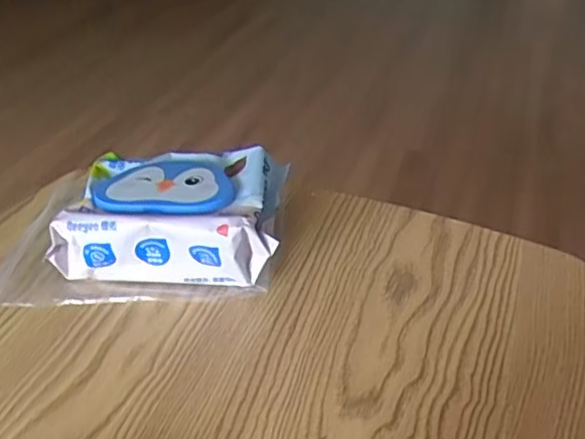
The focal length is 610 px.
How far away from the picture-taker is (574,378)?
0.406 meters

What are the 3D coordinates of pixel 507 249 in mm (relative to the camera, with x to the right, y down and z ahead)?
(180, 25, 509)

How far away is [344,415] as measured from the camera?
0.385 meters

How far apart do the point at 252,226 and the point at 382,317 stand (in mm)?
118

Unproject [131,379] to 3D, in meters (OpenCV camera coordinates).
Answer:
(-0.109, 0.108, 0.415)

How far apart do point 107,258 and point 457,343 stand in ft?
0.871

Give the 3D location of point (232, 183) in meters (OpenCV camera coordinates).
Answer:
(-0.047, -0.028, 0.478)

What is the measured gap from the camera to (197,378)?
0.412 m

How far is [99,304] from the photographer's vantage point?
46.4 cm

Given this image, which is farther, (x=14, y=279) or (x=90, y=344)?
(x=14, y=279)

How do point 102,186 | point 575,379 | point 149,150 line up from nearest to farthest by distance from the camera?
point 575,379 < point 102,186 < point 149,150

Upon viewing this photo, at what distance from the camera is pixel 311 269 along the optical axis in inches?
19.49

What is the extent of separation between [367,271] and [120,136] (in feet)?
5.735

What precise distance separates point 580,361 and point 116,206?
1.151 feet

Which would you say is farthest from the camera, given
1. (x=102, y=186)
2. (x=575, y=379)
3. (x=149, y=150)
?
(x=149, y=150)

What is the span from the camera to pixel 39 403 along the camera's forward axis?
15.72 inches

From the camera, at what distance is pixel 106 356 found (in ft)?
1.412

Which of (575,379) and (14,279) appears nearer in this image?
(575,379)

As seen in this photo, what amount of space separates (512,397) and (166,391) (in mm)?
225

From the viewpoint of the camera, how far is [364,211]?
1.814 feet

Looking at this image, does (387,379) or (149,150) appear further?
(149,150)

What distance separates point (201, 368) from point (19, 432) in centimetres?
11.9

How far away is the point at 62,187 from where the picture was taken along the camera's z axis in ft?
1.932
